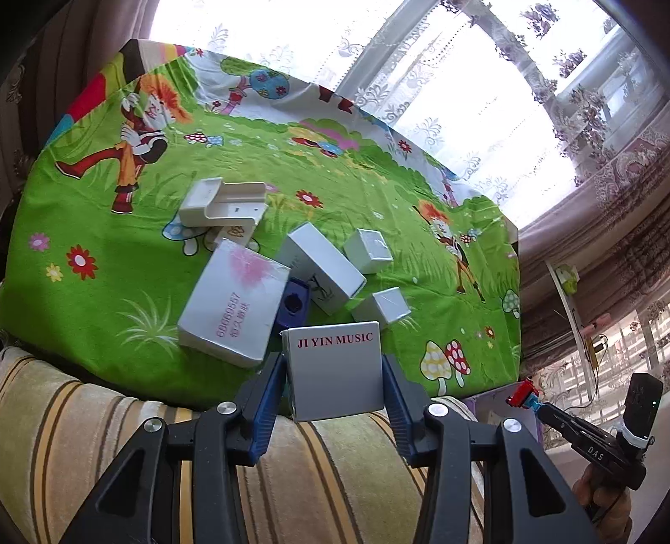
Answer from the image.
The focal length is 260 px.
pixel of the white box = 336,379
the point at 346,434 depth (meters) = 0.16
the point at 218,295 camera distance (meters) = 0.18
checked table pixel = No checked table in this image.
